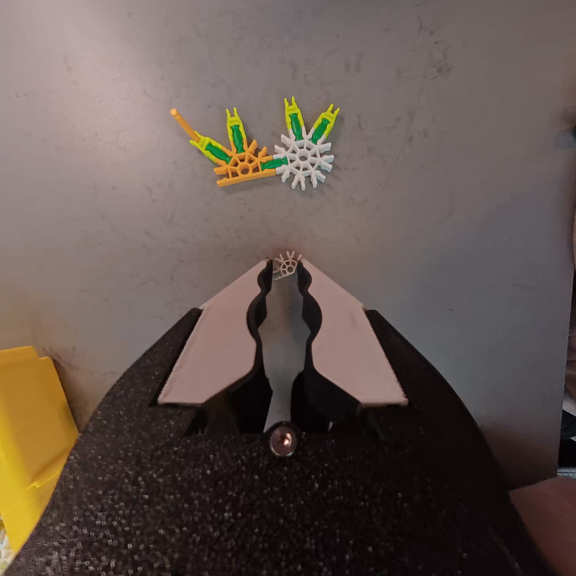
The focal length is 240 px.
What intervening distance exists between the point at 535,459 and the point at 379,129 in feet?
0.79

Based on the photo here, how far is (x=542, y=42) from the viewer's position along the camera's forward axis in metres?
0.16

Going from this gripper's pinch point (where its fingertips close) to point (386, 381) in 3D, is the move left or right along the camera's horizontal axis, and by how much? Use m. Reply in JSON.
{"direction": "right", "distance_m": 0.028}

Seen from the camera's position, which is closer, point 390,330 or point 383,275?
point 390,330

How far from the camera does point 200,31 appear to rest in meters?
0.15

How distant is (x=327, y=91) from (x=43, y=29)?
18.5cm

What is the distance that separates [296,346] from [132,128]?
17.8 cm

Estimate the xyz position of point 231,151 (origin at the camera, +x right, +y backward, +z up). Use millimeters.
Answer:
(-36, -151, 85)

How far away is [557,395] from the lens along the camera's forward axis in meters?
0.16

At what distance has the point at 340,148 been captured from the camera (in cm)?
15.8

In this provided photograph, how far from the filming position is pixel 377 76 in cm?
15.7

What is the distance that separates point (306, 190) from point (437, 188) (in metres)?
0.09

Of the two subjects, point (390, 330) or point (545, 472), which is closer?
point (390, 330)

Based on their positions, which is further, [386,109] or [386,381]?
[386,109]

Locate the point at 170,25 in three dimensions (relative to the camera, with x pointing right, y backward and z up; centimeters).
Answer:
(-7.5, -15.5, 16.8)

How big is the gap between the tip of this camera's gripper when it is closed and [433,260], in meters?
0.10

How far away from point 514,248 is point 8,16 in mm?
358

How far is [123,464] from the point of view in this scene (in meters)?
0.05

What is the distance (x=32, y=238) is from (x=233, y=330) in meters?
0.17

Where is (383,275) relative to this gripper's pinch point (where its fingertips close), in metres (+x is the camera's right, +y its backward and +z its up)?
(0.063, -0.007, -0.006)

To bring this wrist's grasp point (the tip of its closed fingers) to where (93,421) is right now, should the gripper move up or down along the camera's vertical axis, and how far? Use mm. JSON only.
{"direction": "down", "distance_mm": 47}

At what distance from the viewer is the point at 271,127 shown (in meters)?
0.16

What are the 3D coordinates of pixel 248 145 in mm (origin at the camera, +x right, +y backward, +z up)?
(-26, -157, 93)

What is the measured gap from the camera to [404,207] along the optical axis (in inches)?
6.25

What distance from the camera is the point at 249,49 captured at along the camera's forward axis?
0.16 metres
